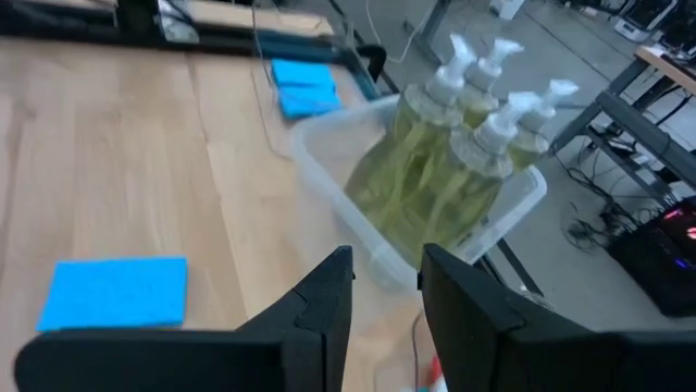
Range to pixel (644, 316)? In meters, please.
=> 1.75
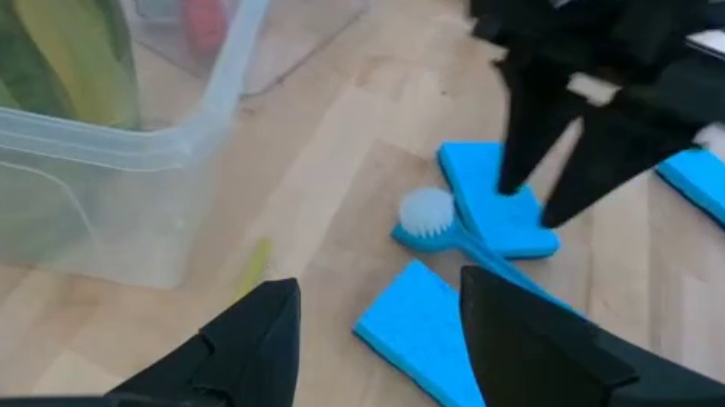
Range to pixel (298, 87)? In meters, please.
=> 0.43
